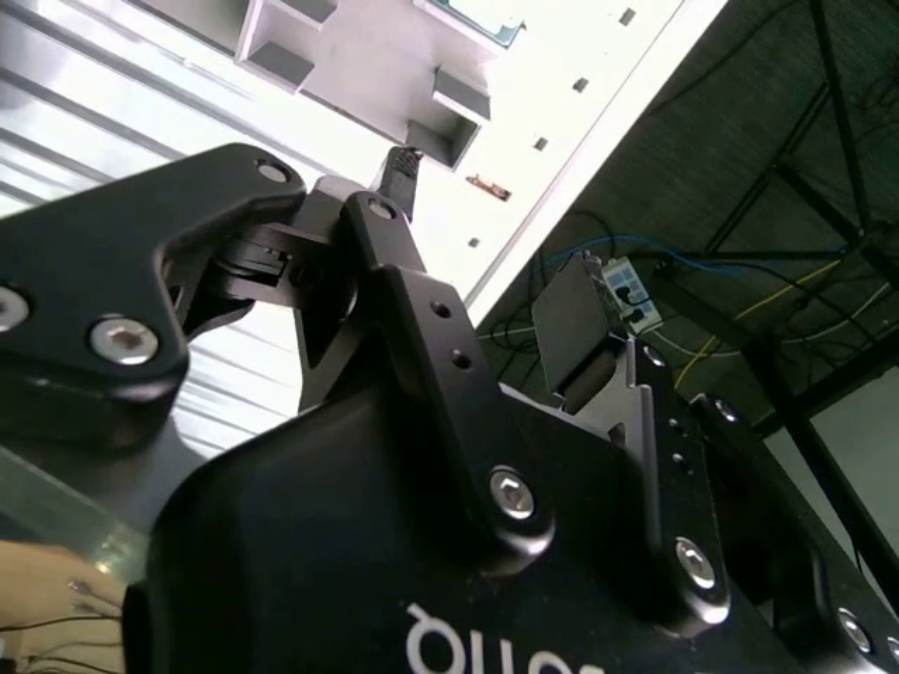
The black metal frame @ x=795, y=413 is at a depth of 1.181 m.
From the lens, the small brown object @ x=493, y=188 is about 0.358 m away.
